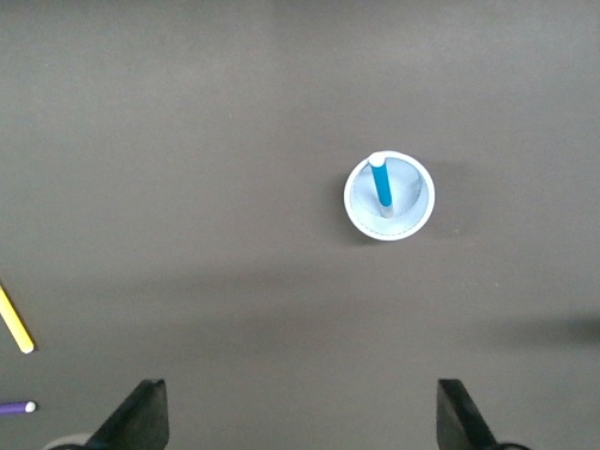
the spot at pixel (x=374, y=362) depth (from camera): 612 millimeters
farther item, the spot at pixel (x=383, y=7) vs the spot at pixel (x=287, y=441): the spot at pixel (x=287, y=441)
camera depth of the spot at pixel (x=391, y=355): 606 millimeters
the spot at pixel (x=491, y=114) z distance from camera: 524 millimeters
